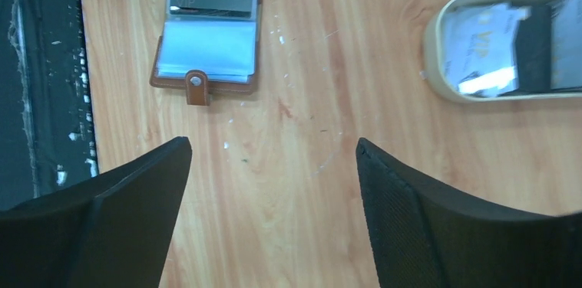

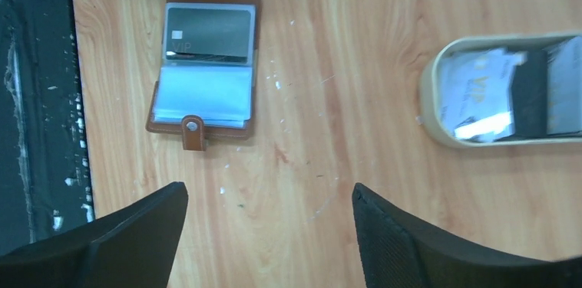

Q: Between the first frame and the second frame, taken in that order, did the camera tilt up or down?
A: up
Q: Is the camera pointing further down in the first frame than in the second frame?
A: yes
